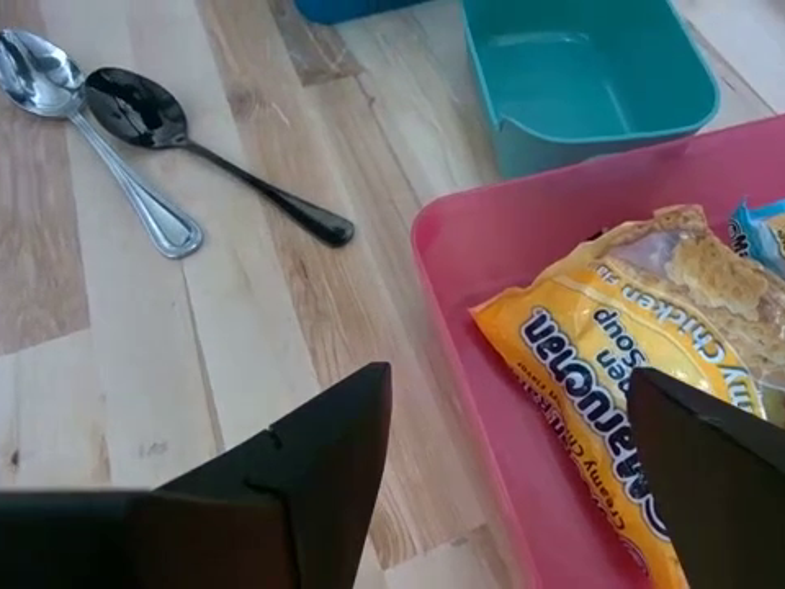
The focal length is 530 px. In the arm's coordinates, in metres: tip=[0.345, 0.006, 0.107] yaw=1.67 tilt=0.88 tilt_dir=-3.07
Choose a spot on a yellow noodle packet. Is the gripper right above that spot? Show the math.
Yellow noodle packet: pixel (658, 344)
Going straight down, the gripper lands at: (479, 492)
Error right in the image ≈ 0.065 m
Error up in the image ≈ 0.047 m
Image right, in the arm's axes = (cos(yaw), sin(yaw)) = (cos(1.67), sin(1.67)) = (-0.099, 0.995)
Image up, in the arm's axes = (-sin(yaw), cos(yaw)) = (-0.995, -0.099)
Move = error right × image right + error up × image up = 0.065 × (-0.099, 0.995) + 0.047 × (-0.995, -0.099) = (-0.053, 0.060) m
Target = tip + move = (0.345, 0.006) + (-0.053, 0.060) = (0.292, 0.066) m
Distance to move = √((-0.053)² + 0.060²) = 0.080 m
Lined up (within 0.02 m)? 0.080 ≥ 0.02, so no
